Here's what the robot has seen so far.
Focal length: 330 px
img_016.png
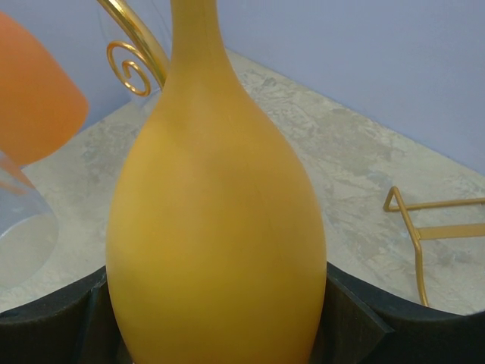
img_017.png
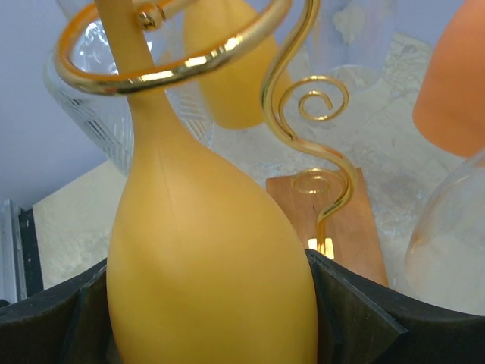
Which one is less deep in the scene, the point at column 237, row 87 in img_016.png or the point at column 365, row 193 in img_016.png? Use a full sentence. For the point at column 237, row 87 in img_016.png versus the point at column 365, row 193 in img_016.png, closer to the camera is the point at column 237, row 87 in img_016.png.
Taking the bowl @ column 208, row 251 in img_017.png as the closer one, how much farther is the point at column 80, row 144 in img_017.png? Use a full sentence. Along the optical axis, the point at column 80, row 144 in img_017.png is offset behind the bowl @ column 208, row 251 in img_017.png by 483 mm.
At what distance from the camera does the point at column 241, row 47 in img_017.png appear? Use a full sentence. The z-distance from the camera to the point at column 241, row 47 in img_017.png is 62 mm.
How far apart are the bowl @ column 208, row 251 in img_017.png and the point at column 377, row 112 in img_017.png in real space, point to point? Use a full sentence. The vector from the bowl @ column 208, row 251 in img_017.png to the point at column 377, row 112 in img_017.png has a length of 479 mm.
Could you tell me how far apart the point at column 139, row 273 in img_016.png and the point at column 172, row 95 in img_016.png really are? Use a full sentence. distance from the point at column 139, row 273 in img_016.png to the point at column 172, row 95 in img_016.png is roughly 41 mm
